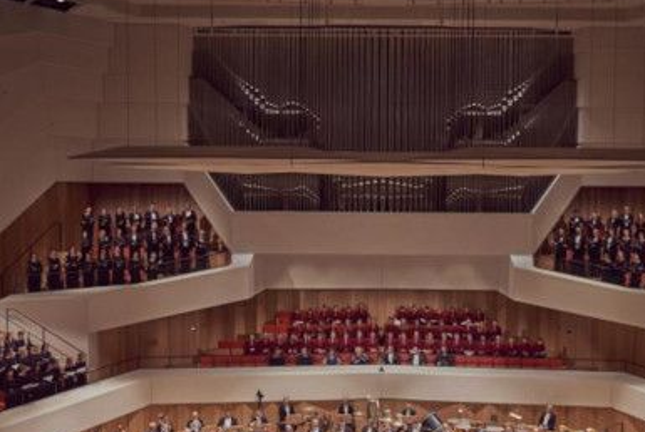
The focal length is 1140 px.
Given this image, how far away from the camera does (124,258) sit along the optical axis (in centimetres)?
1771

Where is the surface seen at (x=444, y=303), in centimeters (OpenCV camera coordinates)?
(221, 159, 2050)

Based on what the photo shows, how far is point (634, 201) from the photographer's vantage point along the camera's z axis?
19.1 meters

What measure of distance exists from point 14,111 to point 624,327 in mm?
10116

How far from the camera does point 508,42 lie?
19.6 m

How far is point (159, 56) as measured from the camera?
19.2 m

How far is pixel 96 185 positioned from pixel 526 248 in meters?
7.31

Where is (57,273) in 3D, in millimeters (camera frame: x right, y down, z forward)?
(-3840, 851, 16767)

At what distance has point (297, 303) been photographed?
2063cm

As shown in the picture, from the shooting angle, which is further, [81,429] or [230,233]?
[230,233]

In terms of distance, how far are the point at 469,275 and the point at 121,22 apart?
23.8ft

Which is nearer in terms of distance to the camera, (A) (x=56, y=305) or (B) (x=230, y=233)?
(A) (x=56, y=305)

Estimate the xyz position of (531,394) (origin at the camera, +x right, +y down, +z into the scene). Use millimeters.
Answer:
(3320, 2829, 17820)

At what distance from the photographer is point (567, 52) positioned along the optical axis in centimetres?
1948

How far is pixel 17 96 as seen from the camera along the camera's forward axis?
16942mm

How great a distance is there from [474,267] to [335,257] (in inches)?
96.7

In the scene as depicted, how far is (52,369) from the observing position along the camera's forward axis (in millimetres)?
15417

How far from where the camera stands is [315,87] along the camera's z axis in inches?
767

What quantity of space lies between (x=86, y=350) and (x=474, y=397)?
611 centimetres

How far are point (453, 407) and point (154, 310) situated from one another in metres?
5.08
